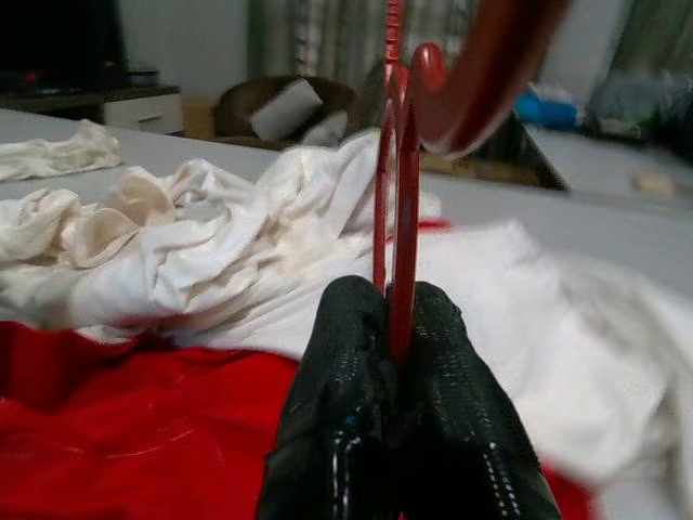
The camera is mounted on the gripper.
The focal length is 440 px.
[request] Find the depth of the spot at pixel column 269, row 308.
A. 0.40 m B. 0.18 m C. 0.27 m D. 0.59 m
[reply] C
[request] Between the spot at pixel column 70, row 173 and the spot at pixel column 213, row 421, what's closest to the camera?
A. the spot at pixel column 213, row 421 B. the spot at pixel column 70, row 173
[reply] A
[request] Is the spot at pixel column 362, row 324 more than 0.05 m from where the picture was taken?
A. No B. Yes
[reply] B
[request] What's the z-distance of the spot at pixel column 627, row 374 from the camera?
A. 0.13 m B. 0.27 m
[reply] B
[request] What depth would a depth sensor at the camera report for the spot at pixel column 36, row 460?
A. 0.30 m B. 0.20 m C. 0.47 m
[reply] B
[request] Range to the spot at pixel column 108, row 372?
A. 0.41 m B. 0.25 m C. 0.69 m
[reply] B
